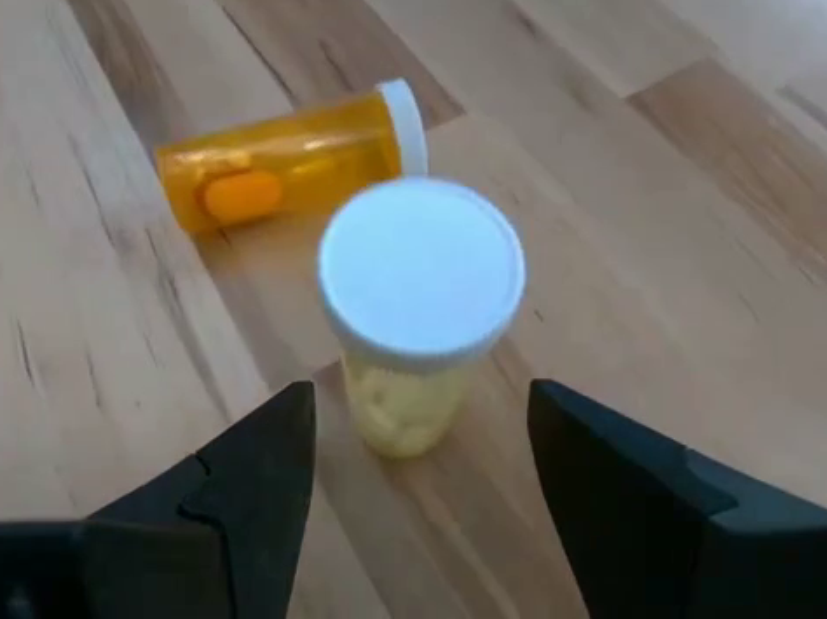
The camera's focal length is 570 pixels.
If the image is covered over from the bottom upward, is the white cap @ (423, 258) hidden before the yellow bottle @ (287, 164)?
yes

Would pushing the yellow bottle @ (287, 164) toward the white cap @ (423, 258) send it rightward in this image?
yes

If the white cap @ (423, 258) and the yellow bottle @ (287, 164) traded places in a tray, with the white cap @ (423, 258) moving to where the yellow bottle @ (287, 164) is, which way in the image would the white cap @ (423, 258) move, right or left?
left

